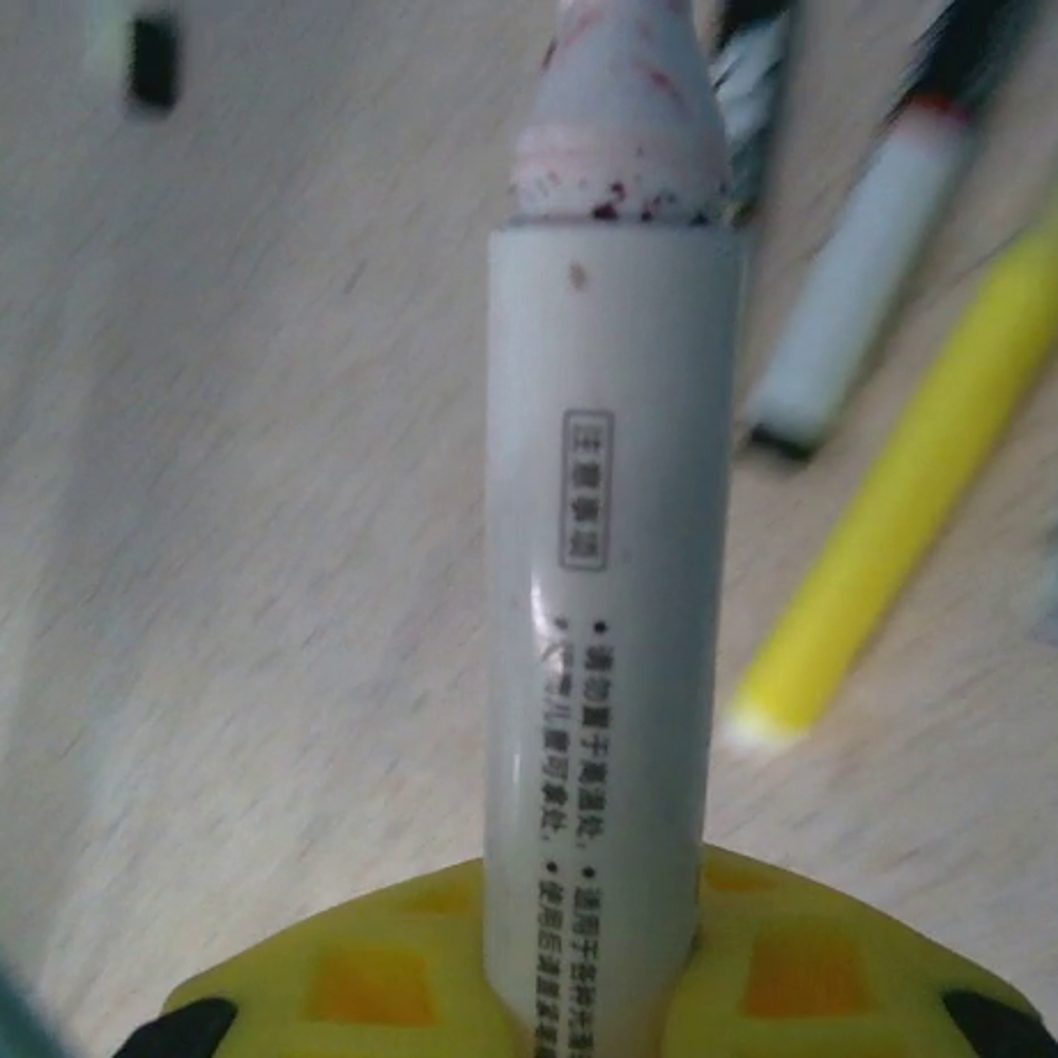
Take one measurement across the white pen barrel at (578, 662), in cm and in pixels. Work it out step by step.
Actual size ≈ 1.5 cm
Edge pixels: (490, 661), (713, 665)
Apparent size = sqrt((713 - 490)^2 + (665 - 661)^2) = 223 px
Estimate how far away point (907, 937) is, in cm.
7.0
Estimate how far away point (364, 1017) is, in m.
0.070
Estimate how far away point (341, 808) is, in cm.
25.7
